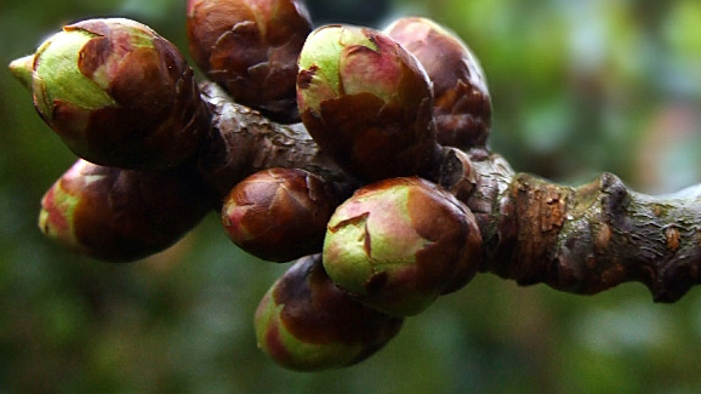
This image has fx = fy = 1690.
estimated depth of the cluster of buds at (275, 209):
7.7 cm
